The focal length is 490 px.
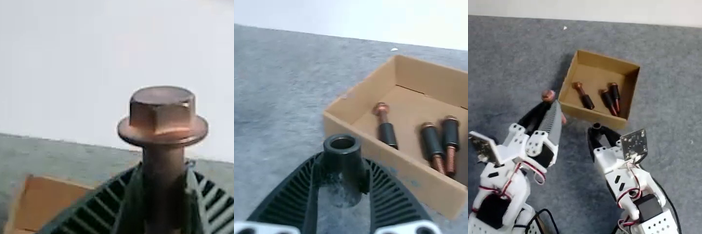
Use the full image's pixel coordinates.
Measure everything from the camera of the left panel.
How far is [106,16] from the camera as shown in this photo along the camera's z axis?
0.486m

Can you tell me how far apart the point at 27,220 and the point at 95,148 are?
0.167 m

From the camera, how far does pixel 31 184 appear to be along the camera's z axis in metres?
0.380

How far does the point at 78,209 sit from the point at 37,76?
15.65 inches

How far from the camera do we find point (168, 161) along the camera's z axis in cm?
12.0

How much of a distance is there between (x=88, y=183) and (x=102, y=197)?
1.205ft

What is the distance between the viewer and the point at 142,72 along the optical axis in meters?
0.527

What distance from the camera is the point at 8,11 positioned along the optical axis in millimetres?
461

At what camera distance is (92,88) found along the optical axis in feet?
1.708

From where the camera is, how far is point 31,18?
469 millimetres

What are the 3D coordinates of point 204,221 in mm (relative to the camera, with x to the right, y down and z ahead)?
(18, 22, 101)

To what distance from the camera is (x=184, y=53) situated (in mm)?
529

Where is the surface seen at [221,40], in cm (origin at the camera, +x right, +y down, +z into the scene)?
(11.6, -8.5, 53.2)

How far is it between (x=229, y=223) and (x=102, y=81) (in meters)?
0.426

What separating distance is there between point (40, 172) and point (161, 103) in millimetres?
374

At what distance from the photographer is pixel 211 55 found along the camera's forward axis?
539mm

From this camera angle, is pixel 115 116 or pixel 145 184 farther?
pixel 115 116

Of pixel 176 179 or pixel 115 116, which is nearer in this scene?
pixel 176 179

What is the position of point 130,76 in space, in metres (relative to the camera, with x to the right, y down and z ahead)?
(0.014, -0.044, 0.525)

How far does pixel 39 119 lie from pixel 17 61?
0.069m
